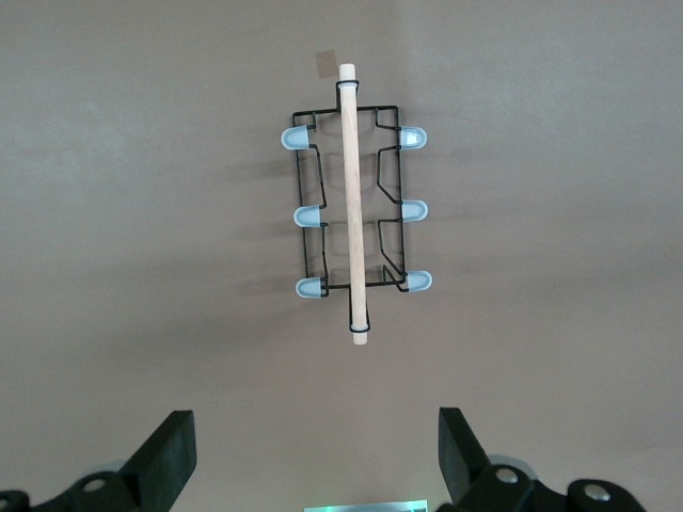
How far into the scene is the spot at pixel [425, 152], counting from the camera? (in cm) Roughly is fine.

Roughly 52 centimeters

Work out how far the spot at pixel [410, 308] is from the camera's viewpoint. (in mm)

Roughly 566 millimeters

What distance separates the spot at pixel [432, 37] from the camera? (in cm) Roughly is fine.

Roughly 49 centimeters

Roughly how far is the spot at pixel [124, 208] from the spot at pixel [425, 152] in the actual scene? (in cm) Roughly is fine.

Roughly 39 centimeters

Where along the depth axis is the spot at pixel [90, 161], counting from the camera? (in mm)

Roughly 522 millimeters

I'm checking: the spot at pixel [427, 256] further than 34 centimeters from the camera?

Yes

